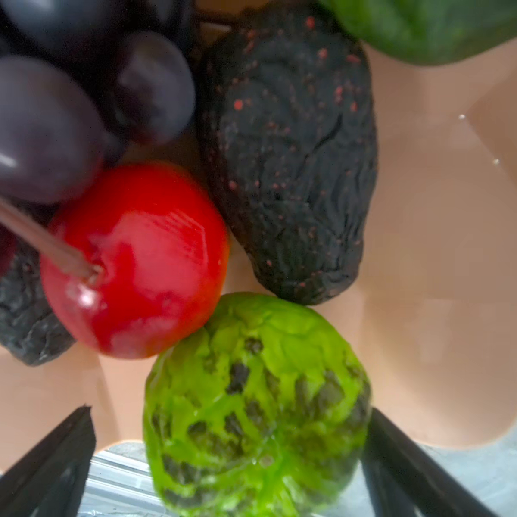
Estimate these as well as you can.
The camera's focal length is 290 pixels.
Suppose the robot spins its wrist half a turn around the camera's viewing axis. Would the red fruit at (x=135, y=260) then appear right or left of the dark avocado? right
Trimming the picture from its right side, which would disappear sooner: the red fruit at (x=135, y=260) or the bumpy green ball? the bumpy green ball
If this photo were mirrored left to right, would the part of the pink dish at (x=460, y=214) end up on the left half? yes
